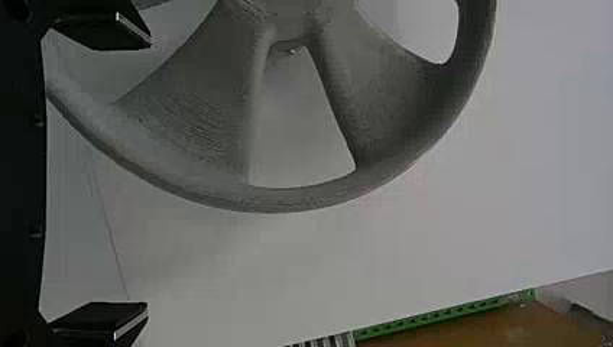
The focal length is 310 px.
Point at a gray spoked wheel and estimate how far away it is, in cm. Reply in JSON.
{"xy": [171, 132], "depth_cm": 19.0}
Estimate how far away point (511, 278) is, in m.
0.314
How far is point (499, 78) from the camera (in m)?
0.296
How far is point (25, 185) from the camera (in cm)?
7.3
